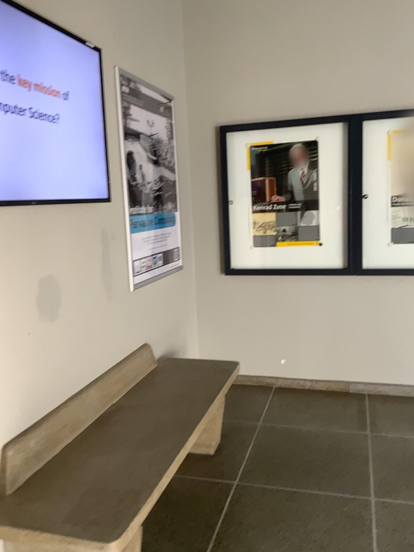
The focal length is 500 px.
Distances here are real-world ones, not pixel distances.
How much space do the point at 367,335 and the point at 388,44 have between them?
2021mm

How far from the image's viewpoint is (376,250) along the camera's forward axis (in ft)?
11.6

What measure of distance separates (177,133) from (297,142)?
0.90 metres

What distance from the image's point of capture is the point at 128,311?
2882 millimetres

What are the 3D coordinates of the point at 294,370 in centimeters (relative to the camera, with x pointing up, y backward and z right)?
(-73, -388, 68)

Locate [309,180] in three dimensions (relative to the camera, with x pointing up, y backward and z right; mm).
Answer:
(694, -3616, 740)

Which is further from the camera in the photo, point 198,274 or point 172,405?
point 198,274

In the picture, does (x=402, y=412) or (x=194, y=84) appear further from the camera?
(x=194, y=84)

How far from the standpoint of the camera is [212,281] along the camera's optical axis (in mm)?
3925

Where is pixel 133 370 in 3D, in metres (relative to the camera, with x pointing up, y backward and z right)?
(-0.52, -2.79, -0.41)

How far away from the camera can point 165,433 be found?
7.26 ft

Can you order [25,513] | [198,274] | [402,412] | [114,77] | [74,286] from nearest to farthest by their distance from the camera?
1. [25,513]
2. [74,286]
3. [114,77]
4. [402,412]
5. [198,274]

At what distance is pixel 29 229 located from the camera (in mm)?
2012

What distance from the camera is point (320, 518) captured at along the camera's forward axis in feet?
7.57

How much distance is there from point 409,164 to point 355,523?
2.30m

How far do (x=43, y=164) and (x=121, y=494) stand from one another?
1.28 meters

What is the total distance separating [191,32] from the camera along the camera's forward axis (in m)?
3.69

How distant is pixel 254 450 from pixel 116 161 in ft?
5.95

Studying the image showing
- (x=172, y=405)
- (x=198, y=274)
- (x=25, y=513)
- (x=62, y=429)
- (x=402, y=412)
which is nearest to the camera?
(x=25, y=513)

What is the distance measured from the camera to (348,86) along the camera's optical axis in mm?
3431

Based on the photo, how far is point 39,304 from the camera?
6.81 ft

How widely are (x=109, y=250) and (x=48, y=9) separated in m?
1.15

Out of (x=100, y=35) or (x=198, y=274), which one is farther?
(x=198, y=274)
